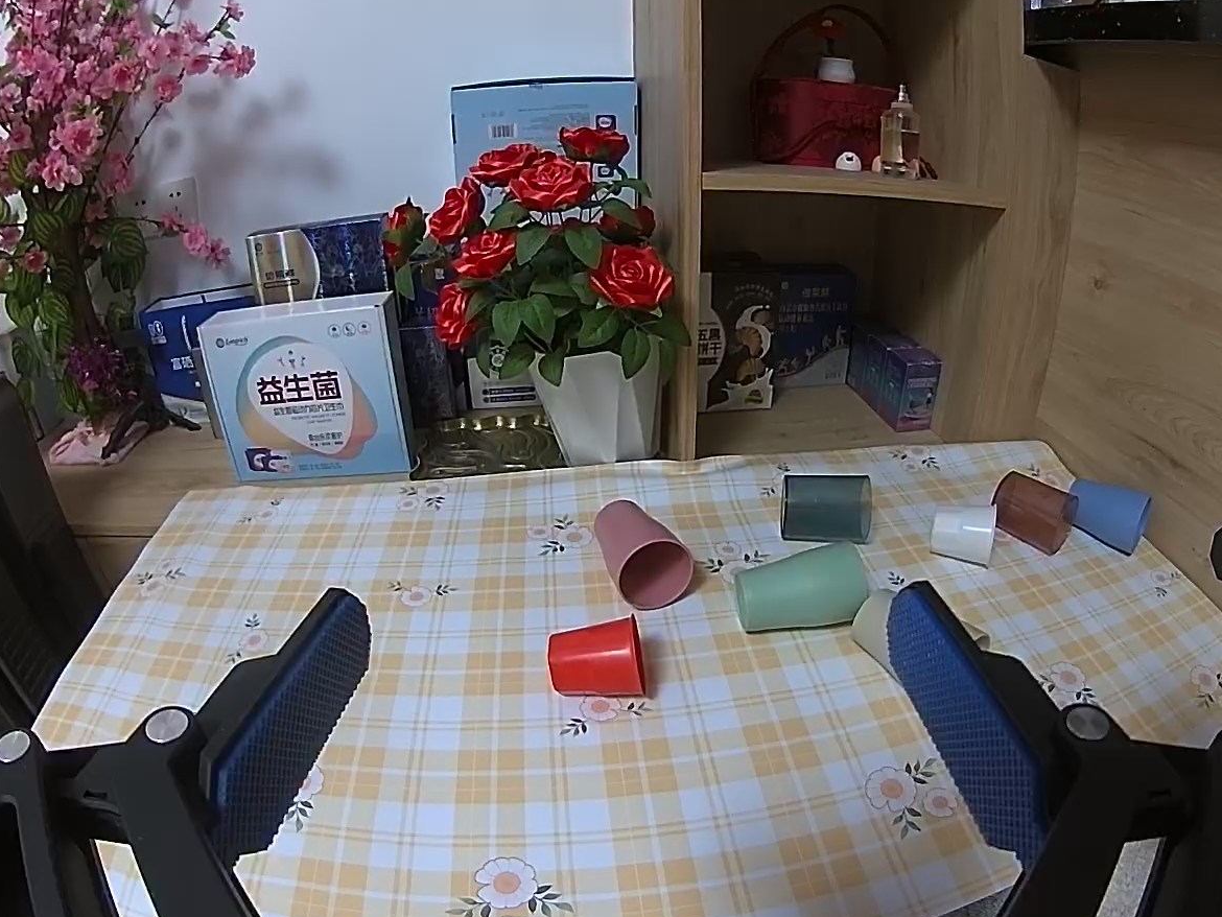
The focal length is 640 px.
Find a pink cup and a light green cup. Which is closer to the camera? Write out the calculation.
Pink cup: at (637, 533), depth ≈ 56.5 cm
Light green cup: at (805, 589), depth ≈ 50.7 cm
Comparison: 50.7 < 56.5
Closer: light green cup
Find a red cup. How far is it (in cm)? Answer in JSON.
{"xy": [596, 660], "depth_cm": 44.5}
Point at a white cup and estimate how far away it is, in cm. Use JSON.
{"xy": [962, 533], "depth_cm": 58.2}
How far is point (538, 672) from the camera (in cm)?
49.4
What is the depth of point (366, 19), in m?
0.83
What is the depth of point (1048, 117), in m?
0.65
